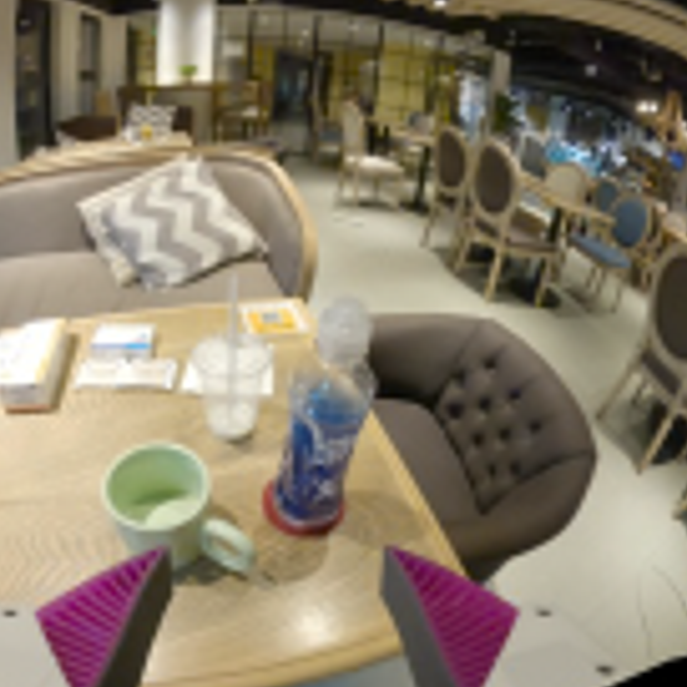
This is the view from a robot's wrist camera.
What's the camera's distance to the white cup at (x=229, y=381)? Round it. Spell it out.
Forty-six centimetres.
Which has more distance from the camera: the spot at pixel (x=613, y=406) or the spot at pixel (x=154, y=174)?
The spot at pixel (x=613, y=406).
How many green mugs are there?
There is one green mug.
Is the blue label at (x=320, y=442) more remote from the camera than the pale green ceramic cup at (x=159, y=487)? (yes/no)
No.
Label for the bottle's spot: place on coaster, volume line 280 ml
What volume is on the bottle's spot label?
The label says 280 ml.
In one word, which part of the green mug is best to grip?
Handle
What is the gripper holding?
The gripper is not holding anything.
